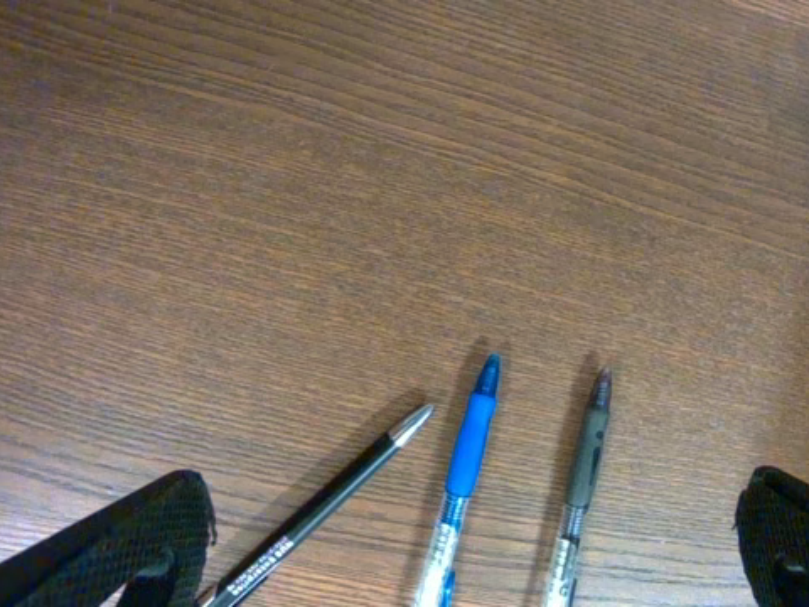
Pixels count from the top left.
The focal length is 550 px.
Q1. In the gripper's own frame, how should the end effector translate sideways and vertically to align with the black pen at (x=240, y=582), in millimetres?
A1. 92 mm left; 113 mm down

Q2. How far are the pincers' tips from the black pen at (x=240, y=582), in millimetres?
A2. 161 mm

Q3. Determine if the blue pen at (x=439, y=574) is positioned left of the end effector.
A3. yes

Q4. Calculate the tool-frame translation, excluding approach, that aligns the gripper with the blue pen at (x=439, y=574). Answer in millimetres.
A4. 17 mm left; 120 mm down

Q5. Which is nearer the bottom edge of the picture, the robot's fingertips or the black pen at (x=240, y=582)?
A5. the black pen at (x=240, y=582)

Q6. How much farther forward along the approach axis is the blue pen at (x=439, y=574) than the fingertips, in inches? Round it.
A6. 3 in

